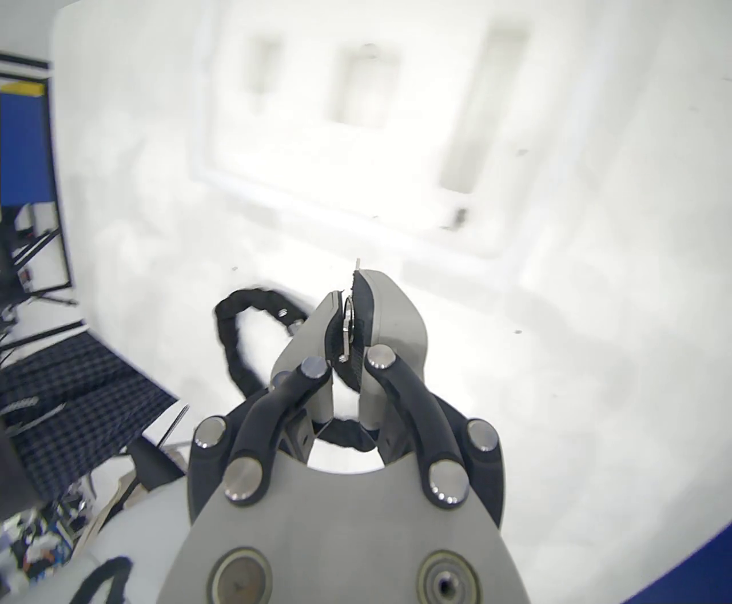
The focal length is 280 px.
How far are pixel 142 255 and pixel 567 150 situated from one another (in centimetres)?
52.1

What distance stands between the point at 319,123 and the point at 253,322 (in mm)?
242

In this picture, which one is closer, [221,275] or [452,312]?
[452,312]

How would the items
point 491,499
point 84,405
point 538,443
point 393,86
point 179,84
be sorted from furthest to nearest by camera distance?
1. point 84,405
2. point 179,84
3. point 538,443
4. point 393,86
5. point 491,499

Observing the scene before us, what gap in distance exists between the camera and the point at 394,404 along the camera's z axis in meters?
0.08

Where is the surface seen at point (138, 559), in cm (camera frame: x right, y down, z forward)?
(-29.0, 36.6, 32.6)

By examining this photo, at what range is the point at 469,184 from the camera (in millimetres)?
175

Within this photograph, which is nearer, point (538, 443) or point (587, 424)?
point (587, 424)

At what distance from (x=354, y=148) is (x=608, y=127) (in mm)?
168

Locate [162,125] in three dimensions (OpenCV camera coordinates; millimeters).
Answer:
(-233, -197, 320)

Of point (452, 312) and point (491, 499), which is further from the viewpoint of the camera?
point (452, 312)

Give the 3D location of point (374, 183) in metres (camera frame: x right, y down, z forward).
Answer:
(0.014, -0.077, 0.201)

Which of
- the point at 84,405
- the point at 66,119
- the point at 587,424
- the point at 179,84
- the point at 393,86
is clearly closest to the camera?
the point at 393,86

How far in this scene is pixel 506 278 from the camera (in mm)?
170

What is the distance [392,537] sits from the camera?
4.9cm

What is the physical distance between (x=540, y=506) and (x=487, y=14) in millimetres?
398

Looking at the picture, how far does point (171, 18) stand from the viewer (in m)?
0.27

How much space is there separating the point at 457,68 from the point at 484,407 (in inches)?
10.45

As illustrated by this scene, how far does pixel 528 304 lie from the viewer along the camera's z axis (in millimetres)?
208

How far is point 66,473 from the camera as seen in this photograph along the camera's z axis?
1.768 feet

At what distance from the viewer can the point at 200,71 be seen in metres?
0.23

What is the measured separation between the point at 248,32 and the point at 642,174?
0.31m

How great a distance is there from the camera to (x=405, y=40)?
6.64 inches
